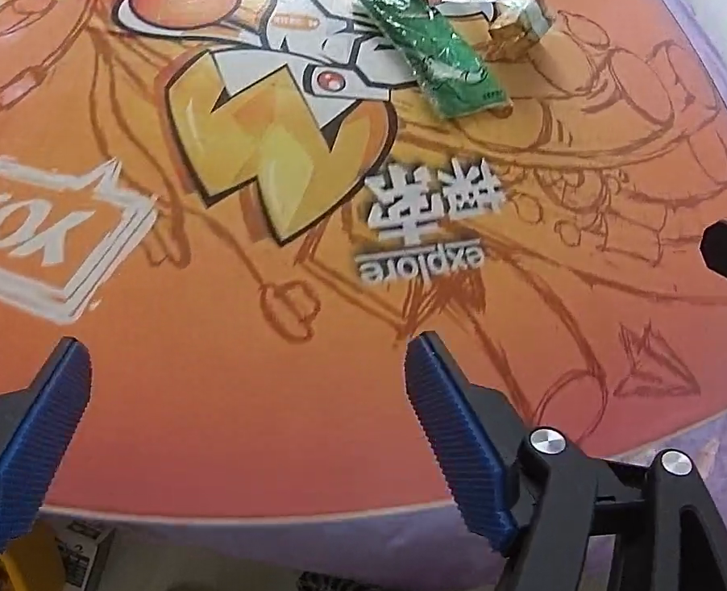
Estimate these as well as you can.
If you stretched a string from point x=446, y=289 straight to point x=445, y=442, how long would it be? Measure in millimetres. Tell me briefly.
Close to 98 mm.

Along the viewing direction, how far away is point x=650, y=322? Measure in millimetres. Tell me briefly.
219 mm.

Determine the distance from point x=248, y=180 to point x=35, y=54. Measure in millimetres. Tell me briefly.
I'd say 128 mm.

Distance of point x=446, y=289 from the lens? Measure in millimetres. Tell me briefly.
Around 194 mm.

